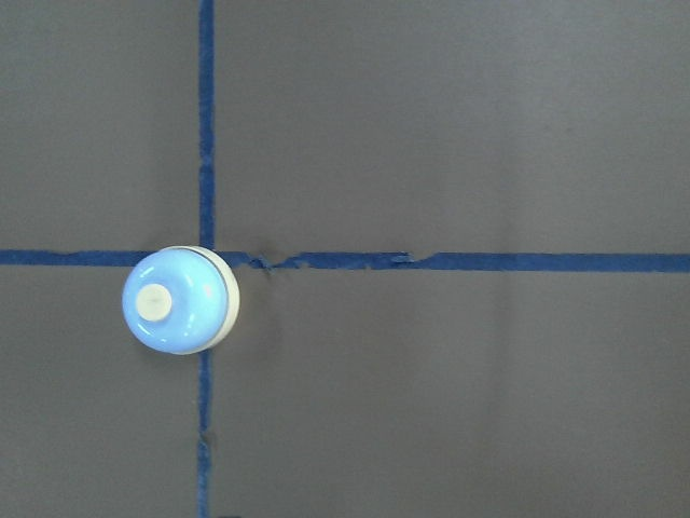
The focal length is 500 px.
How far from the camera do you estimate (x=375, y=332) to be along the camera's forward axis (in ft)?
0.950

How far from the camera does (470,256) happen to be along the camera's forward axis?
11.15 inches

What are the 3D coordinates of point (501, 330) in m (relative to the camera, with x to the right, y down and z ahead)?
(0.087, 0.041, 0.280)

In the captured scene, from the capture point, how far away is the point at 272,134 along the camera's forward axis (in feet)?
0.991

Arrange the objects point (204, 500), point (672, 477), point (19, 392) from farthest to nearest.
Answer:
point (19, 392) > point (204, 500) > point (672, 477)

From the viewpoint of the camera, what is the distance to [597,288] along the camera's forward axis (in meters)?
0.273

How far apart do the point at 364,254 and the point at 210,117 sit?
128 millimetres

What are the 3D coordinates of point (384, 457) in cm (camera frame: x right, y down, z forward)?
(2.2, 11.5, 28.7)

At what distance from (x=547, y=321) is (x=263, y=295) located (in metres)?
0.163

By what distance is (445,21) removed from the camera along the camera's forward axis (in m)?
0.290

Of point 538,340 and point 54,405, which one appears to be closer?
point 538,340

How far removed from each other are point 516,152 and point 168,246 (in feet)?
0.706

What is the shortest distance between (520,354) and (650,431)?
78 mm

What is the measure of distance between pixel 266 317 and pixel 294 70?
0.492ft

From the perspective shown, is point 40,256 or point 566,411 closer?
point 566,411

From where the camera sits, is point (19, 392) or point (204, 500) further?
point (19, 392)

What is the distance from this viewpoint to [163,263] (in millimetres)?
271

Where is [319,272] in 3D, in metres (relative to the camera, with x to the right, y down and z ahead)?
(-0.016, 0.009, 0.295)

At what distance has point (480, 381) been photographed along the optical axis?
0.281 metres

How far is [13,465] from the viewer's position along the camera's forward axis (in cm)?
32.2

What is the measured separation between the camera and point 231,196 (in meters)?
0.305

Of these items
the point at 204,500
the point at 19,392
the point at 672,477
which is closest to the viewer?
the point at 672,477

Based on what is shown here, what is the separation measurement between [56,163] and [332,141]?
18.2 centimetres
